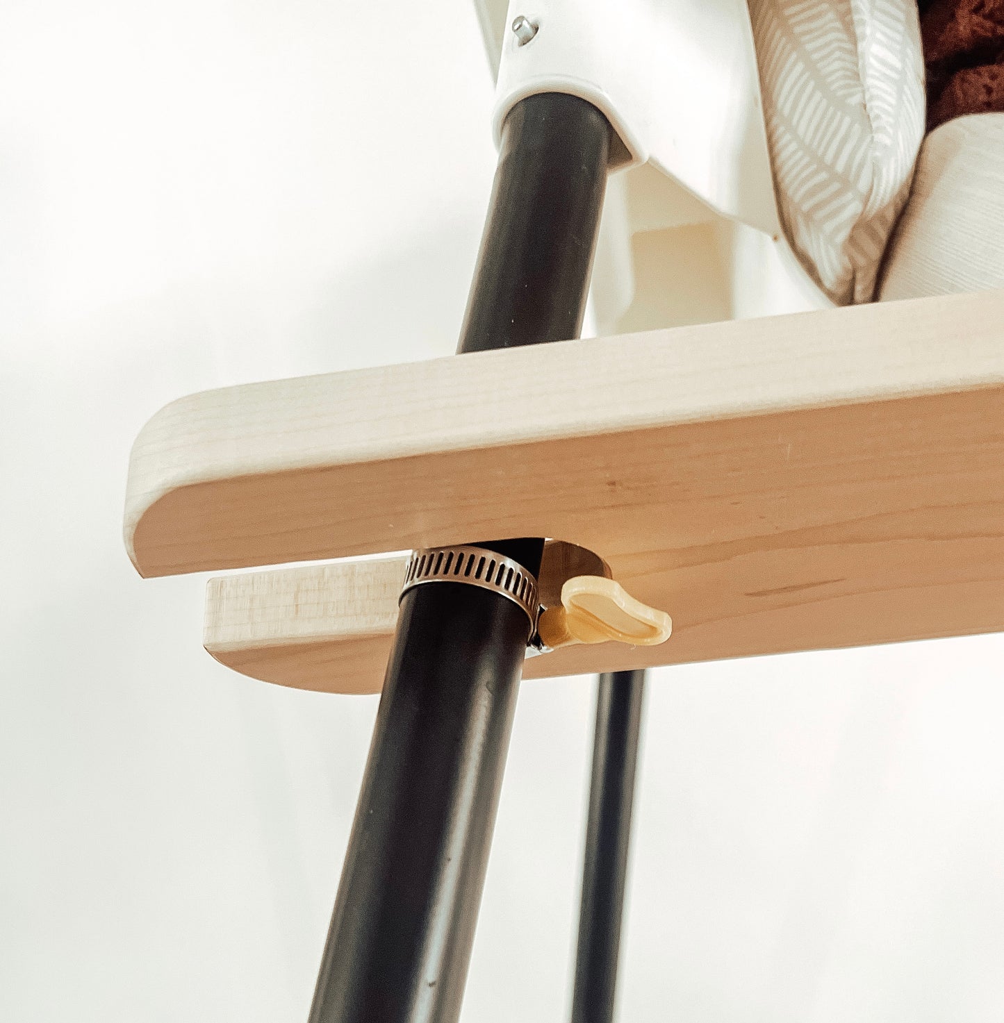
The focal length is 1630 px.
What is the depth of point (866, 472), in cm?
31.7
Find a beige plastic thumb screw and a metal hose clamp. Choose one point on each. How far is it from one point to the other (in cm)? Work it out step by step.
Beige plastic thumb screw: at (601, 616), depth ≈ 35.0 cm
Metal hose clamp: at (475, 574), depth ≈ 32.2 cm
Difference across the image ≈ 2.8 cm
Depth difference = 35.0 - 32.2 = 2.8 cm
Straight-line distance = sqrt(difference across the image^2 + depth difference^2) = sqrt(2.8^2 + 2.8^2) = 4.0 cm
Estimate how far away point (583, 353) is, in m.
0.302
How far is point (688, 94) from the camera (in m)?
0.451
